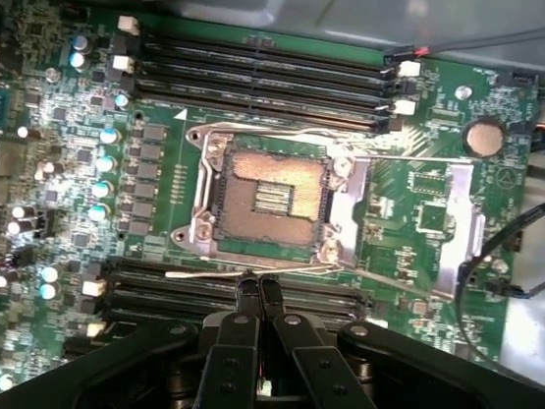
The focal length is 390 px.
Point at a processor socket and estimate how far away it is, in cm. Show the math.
Position in the image: (271, 196)
Edge pixels: (221, 193), (322, 204)
Size in the image = √((322 − 221)² + (204 − 193)²) = 102 px
Actual size ≈ 5.5 cm
Depth = focal length × actual size / size in the image = 390 × 5.5 / 102 = 21.0 cm
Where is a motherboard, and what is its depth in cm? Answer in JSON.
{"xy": [93, 164], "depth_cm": 20.8}
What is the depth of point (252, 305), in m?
0.127
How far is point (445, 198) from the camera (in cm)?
21.4
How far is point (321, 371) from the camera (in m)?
0.080
